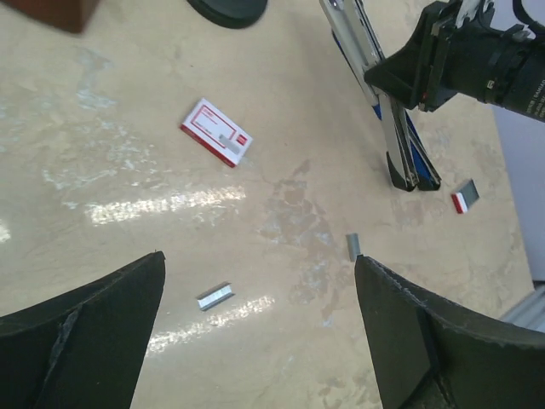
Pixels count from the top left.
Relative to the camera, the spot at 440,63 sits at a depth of two hundred ninety-seven millimetres.
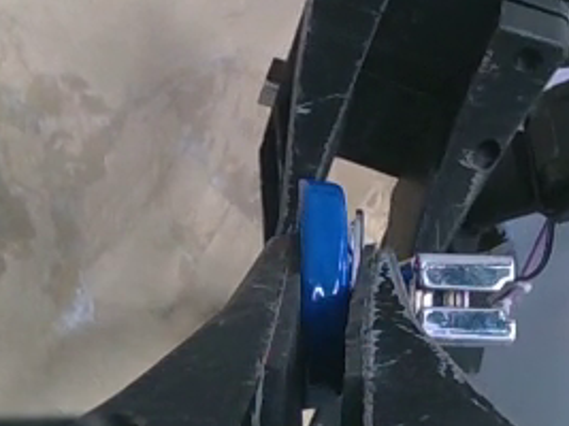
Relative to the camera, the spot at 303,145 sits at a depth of two hundred forty-nine millimetres.
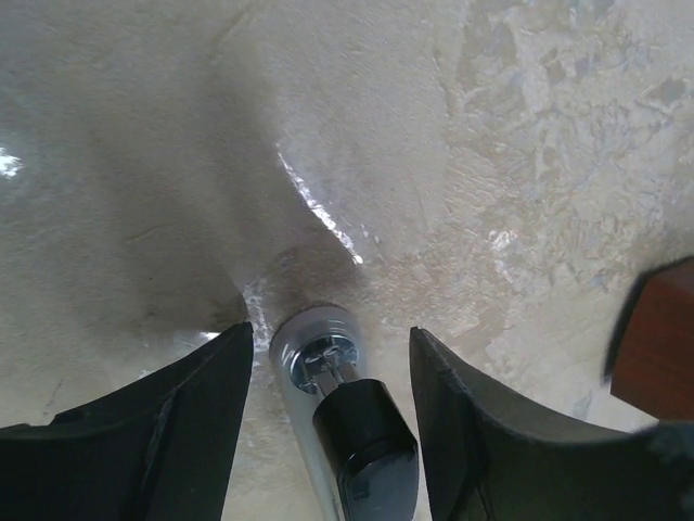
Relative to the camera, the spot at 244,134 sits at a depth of one hundred twenty-five millimetres.
